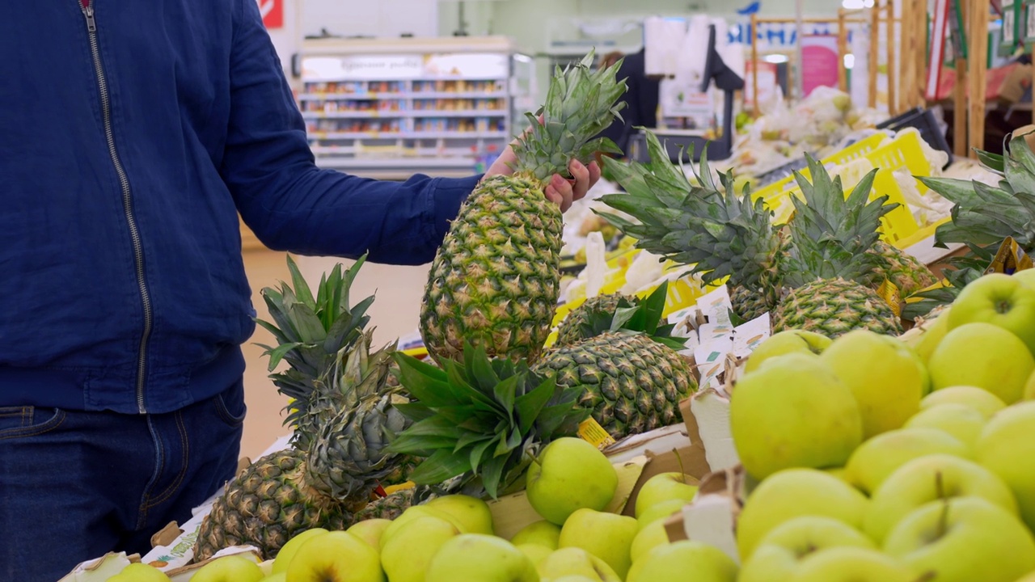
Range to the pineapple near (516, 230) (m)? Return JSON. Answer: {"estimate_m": 1.200}
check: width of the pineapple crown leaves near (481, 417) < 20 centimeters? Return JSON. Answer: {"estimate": true}
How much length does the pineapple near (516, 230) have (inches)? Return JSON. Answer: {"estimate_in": 11.6}
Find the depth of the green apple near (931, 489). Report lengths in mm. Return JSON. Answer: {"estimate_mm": 919}
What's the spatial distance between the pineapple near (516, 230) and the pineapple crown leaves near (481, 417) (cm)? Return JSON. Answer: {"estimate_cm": 18.2}
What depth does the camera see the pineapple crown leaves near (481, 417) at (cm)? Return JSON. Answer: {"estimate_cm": 111.5}
